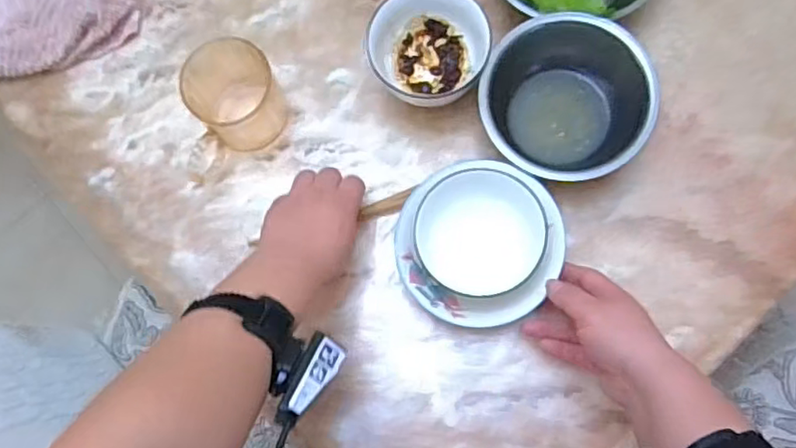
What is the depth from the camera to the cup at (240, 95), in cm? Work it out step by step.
Edge pixels: (234, 37), (234, 151)
Actual span parallel to the image plane ≈ 10.8 cm
Apparent span = 151 − 37 = 114 px
Focal length ≈ 600 px
Depth = focal length × actual span / apparent span = 600 × 10.8 / 114 = 56.8 cm
